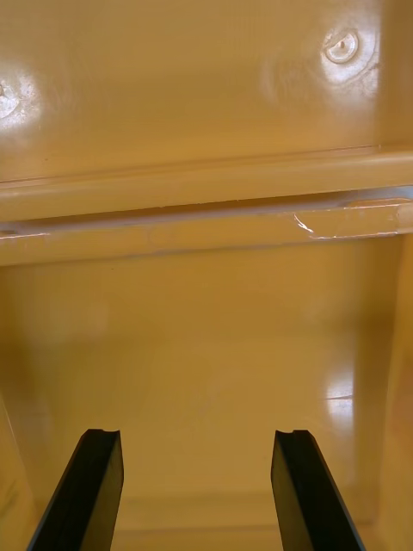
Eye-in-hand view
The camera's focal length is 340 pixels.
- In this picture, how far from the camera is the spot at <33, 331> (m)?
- Roughly 0.247 meters.
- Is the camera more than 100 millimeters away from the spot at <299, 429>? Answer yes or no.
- Yes.
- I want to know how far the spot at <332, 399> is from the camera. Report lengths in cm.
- Roughly 26.1 centimeters.
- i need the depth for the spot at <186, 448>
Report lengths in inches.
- Roughly 10.9 inches.
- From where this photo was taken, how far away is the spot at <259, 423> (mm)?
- Roughly 268 millimeters.
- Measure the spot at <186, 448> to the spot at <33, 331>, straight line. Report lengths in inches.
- Roughly 6.0 inches.
